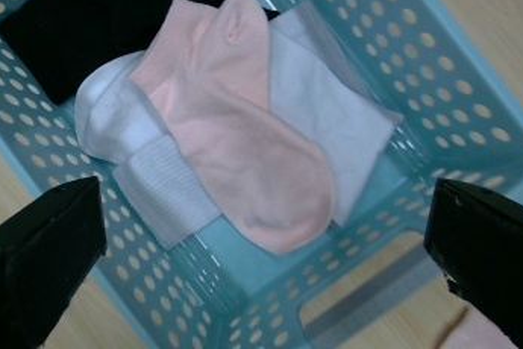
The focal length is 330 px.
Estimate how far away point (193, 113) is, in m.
0.208
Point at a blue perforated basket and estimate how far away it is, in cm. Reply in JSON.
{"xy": [209, 293], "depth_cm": 23.7}
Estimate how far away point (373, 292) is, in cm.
16.0
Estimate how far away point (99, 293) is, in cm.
24.8
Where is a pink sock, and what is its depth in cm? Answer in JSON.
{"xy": [200, 75], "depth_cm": 19.9}
